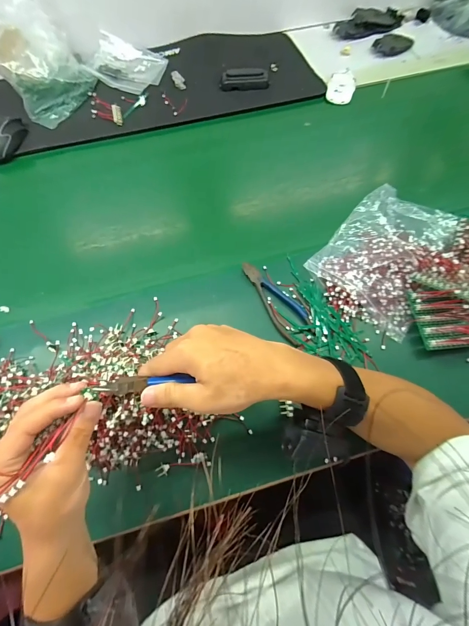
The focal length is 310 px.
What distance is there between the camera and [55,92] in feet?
2.15

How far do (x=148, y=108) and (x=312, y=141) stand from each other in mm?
362

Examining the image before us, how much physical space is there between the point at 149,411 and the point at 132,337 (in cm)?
12.1

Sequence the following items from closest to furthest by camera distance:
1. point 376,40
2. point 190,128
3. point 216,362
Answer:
1. point 216,362
2. point 190,128
3. point 376,40

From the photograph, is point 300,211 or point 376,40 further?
point 376,40

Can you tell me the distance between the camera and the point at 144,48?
770 mm

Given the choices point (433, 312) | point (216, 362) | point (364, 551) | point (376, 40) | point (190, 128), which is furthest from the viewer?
point (376, 40)

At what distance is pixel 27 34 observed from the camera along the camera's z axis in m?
0.63

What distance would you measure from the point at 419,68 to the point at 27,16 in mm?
873

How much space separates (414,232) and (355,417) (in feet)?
1.22

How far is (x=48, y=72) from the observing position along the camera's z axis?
637 mm

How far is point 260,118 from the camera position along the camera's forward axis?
2.096ft

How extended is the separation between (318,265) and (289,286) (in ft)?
0.18

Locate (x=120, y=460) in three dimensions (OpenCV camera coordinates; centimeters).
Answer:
(-13.8, 17.8, 37.1)

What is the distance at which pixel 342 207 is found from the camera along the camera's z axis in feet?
1.80

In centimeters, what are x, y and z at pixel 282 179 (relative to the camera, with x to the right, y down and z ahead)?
(9.4, -26.2, 60.4)

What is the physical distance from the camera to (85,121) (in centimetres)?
65.1

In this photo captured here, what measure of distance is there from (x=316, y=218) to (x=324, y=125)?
0.715 feet

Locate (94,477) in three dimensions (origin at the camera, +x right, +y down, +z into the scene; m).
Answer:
(-0.167, 0.196, 0.365)

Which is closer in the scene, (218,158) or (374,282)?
(374,282)

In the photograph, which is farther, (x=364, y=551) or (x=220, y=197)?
(x=220, y=197)

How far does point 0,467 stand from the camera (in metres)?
0.22

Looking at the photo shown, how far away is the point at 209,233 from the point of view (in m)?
0.68
